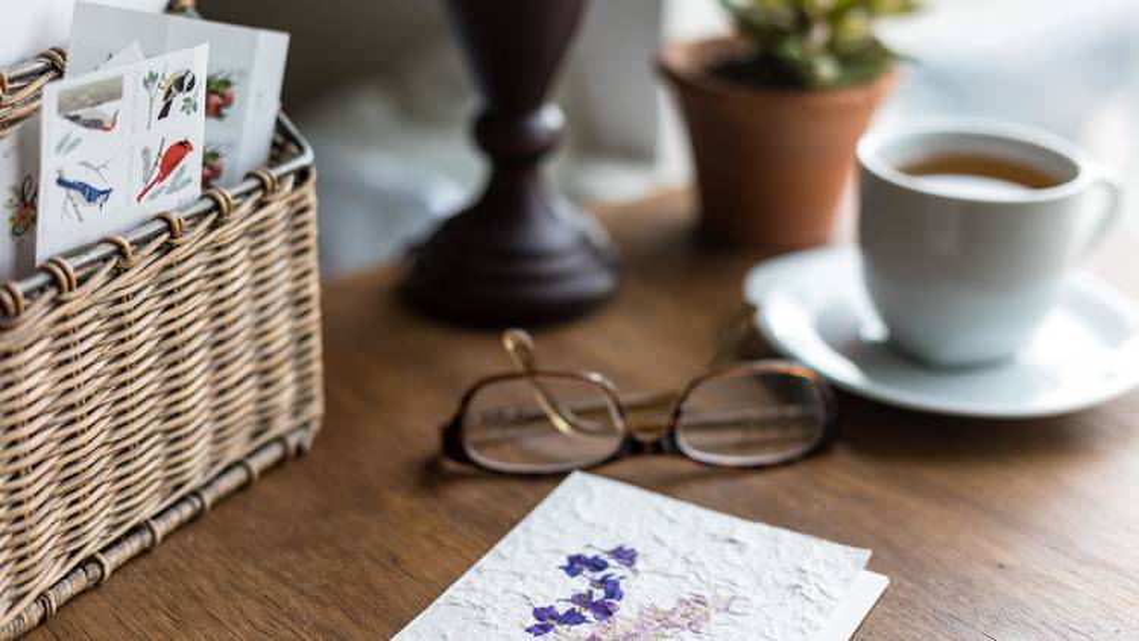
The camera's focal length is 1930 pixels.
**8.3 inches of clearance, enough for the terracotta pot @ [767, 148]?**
yes

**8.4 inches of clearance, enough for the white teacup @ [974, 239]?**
yes

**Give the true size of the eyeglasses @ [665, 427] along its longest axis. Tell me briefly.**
Best guess, 5.9 inches.

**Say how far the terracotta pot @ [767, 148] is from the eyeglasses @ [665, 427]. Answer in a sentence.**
The distance is about 7.4 inches.

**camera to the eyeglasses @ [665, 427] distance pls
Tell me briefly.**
Around 28.8 inches.

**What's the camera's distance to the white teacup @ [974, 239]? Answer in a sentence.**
That's 28.4 inches.

